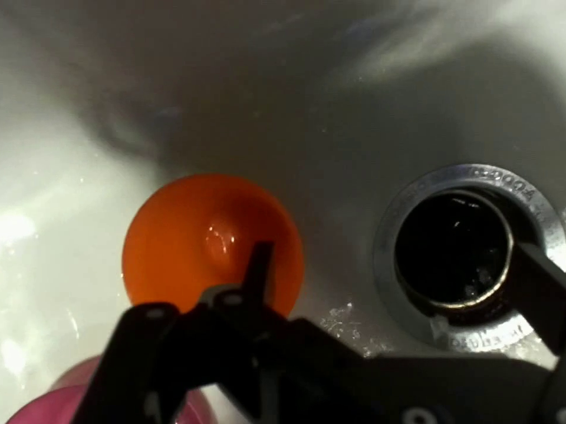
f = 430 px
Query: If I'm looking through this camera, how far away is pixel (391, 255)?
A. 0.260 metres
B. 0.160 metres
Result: A
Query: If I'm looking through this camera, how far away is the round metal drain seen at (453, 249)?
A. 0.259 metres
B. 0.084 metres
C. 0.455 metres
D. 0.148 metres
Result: A
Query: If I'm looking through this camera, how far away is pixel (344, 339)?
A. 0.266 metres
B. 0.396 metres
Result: A
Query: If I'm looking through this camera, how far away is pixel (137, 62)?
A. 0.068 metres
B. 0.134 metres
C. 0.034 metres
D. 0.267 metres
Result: D
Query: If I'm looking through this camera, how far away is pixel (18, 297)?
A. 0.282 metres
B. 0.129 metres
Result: A
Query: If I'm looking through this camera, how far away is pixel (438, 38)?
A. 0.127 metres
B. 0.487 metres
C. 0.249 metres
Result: C
